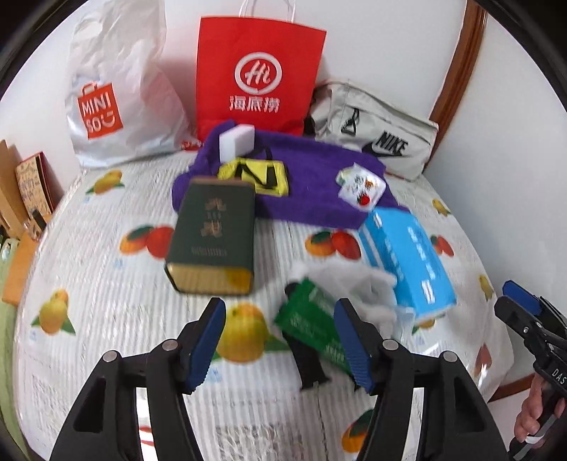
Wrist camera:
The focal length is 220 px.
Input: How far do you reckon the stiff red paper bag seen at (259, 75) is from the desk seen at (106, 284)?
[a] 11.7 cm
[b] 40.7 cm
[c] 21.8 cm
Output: [b] 40.7 cm
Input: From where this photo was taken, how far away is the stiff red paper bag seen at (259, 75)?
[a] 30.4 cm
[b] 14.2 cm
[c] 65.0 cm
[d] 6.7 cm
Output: [a] 30.4 cm
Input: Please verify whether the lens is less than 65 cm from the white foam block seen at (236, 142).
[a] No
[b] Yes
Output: [b] Yes
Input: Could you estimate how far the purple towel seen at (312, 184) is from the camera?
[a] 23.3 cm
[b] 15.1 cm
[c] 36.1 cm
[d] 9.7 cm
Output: [c] 36.1 cm
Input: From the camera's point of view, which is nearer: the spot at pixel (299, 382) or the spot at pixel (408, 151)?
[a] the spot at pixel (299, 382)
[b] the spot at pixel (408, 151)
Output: [a] the spot at pixel (299, 382)
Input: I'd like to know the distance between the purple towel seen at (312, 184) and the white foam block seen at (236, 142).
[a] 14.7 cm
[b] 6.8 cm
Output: [a] 14.7 cm
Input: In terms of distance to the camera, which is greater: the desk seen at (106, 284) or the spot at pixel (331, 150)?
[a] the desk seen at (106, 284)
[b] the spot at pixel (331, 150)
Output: [b] the spot at pixel (331, 150)
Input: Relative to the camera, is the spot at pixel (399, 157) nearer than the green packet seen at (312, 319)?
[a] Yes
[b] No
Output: [b] No
